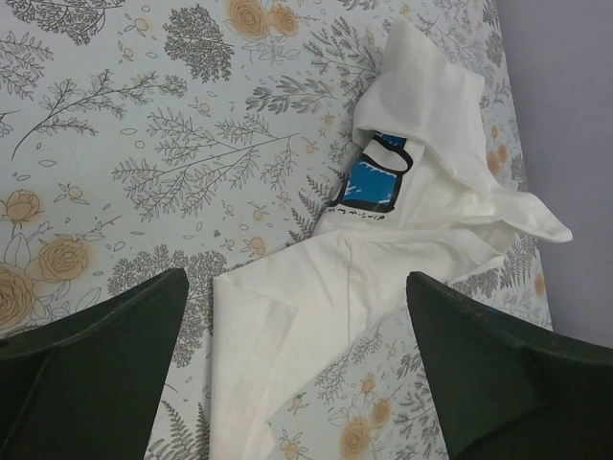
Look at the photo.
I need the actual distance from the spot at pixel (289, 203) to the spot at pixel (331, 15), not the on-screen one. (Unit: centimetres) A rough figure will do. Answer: 21
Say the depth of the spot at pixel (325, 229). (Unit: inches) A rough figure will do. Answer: 14
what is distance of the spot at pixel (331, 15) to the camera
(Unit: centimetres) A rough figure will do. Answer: 39
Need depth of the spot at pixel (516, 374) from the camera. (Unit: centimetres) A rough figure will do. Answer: 7
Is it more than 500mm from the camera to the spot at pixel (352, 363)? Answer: Nope.
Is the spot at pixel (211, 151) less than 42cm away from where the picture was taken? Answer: Yep.
